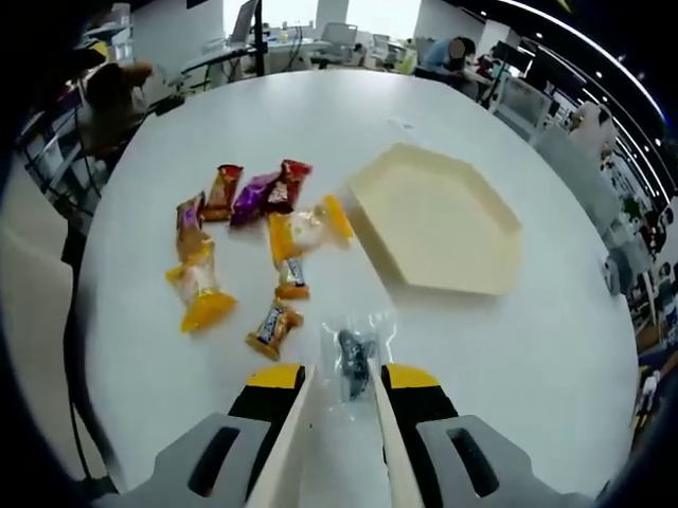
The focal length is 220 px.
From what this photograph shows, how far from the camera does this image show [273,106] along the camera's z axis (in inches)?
13.98

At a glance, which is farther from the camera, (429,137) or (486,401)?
(429,137)

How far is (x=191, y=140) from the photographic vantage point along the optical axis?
28.5cm

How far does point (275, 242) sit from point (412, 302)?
0.130m

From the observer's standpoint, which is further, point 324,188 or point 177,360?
point 324,188

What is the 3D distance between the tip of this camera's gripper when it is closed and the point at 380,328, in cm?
4.9

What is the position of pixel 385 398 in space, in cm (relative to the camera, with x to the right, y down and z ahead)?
(1.6, 5.2, 7.3)

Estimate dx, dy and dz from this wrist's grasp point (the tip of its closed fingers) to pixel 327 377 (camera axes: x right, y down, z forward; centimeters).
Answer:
(-2.2, 3.0, 2.3)

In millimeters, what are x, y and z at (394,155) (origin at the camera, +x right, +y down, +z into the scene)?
(65, -134, 254)

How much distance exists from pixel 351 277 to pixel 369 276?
0.052 feet

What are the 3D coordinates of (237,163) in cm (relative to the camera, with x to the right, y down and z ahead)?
(-13.9, -13.1, 25.4)

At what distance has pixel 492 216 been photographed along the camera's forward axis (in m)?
0.242

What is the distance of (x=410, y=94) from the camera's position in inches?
19.02

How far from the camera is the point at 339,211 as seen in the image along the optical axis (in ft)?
0.679

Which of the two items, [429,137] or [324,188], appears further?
[429,137]

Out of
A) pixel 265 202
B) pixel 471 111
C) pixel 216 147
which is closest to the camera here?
pixel 265 202

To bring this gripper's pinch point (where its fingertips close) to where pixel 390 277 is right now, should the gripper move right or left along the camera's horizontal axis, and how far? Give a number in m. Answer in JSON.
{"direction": "right", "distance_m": 0.031}

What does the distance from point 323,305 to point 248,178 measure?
0.179 m

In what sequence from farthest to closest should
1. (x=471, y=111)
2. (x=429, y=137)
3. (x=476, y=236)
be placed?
1. (x=471, y=111)
2. (x=429, y=137)
3. (x=476, y=236)

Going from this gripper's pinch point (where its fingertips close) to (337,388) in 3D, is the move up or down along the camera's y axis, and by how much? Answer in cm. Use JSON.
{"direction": "down", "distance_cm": 3.8}

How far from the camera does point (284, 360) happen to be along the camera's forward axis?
6.02 inches

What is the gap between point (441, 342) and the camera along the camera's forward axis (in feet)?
0.561

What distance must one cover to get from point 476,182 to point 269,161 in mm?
277

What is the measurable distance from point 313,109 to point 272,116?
7.9 cm

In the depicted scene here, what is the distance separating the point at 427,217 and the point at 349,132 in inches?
7.67

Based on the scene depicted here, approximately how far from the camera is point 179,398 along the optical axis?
12.1 centimetres

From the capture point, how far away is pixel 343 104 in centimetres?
37.9
